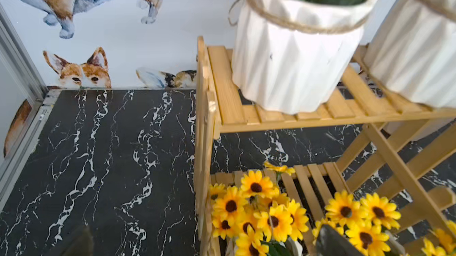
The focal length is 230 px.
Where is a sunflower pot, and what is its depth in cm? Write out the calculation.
Position in the image: (288, 64)
Opposite edges: (236, 33), (350, 58)
Apparent size = √((350 − 236)² + (58 − 33)²) = 117 px
Real size ≈ 8.0 cm
Distance = focal length × real size / apparent size = 230 × 8.0 / 117 = 15.7 cm
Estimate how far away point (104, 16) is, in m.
0.50
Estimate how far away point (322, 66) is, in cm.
15.2
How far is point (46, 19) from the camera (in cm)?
49.0
